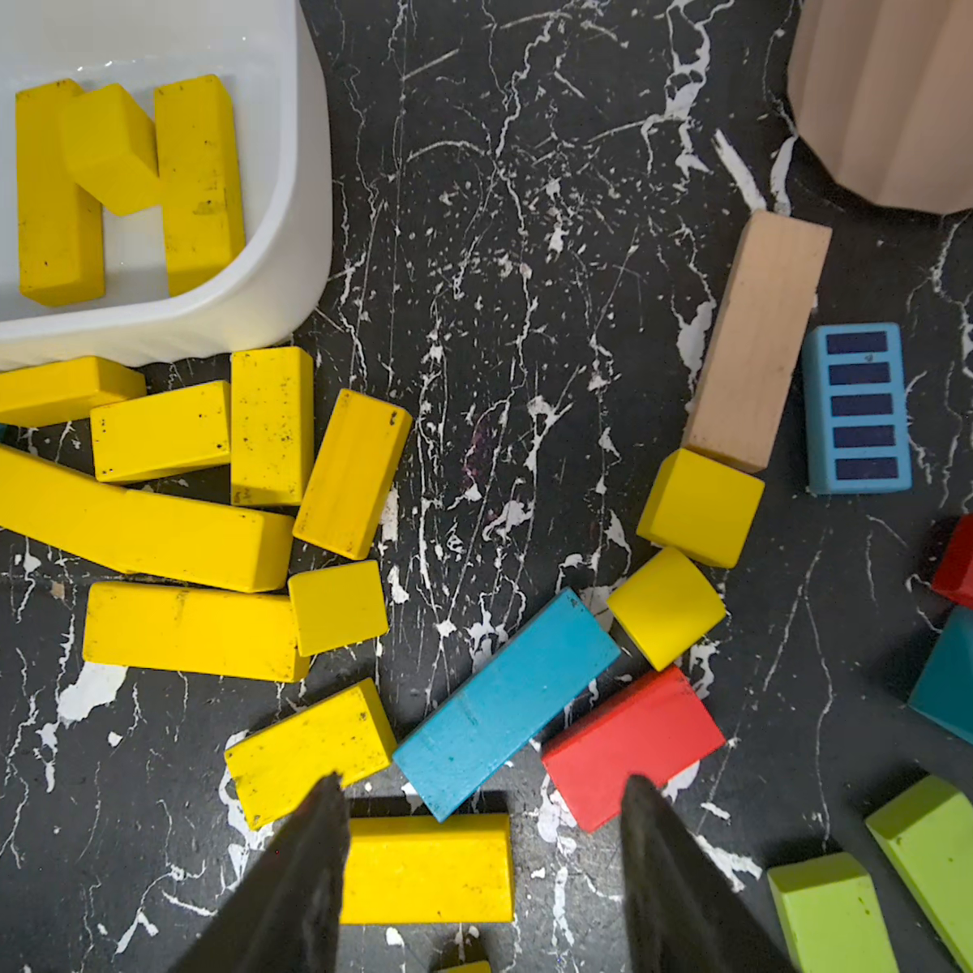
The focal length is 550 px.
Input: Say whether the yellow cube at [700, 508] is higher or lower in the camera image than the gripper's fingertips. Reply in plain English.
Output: In the camera image, the yellow cube at [700, 508] appears higher than the gripper's fingertips.
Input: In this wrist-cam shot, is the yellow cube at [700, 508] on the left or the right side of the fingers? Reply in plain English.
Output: Confirmed: right.
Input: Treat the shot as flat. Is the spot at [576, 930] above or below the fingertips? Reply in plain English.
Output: In the shot, the spot at [576, 930] is below the fingertips.
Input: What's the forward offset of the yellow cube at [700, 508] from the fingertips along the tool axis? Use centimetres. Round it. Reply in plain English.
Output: The yellow cube at [700, 508]: 10 centimeters.
